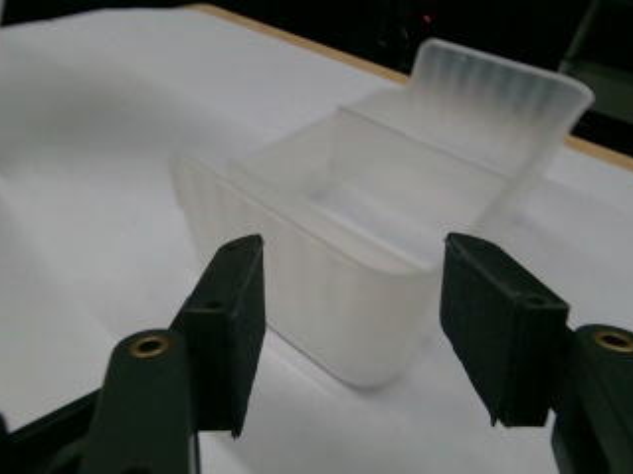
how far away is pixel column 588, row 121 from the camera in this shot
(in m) 1.75 m.
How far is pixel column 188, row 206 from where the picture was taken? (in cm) 20 cm.
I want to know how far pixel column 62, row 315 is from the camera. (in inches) 9 in.
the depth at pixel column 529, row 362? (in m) 0.07 m.
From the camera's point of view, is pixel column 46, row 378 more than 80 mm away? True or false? True.
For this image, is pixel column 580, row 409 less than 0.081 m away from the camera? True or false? True.
